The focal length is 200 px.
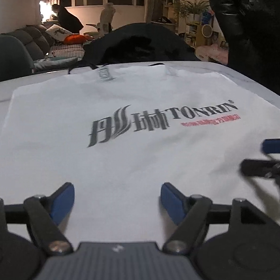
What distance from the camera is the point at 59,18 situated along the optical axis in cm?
300.0

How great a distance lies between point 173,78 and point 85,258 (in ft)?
1.248

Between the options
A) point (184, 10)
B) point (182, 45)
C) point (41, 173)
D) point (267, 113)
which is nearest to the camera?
point (41, 173)

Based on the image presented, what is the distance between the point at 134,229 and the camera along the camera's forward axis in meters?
0.133

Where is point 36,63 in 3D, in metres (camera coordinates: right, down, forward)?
(-0.605, -0.466, 1.009)

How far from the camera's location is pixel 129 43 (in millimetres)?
731

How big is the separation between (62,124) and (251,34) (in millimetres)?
803

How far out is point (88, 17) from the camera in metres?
3.856

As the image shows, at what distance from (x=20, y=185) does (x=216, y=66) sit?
1.939 feet

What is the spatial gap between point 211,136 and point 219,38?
3167mm

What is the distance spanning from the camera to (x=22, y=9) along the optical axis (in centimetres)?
188.9

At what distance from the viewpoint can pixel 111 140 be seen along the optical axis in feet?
0.705

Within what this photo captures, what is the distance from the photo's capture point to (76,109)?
0.269 metres

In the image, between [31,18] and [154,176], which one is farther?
[31,18]

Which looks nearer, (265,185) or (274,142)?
(265,185)

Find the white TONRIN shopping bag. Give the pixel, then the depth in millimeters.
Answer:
(126,127), 238 millimeters

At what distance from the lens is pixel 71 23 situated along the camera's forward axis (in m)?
3.126

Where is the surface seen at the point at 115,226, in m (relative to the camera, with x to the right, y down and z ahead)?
(-0.017, 0.063, 0.134)
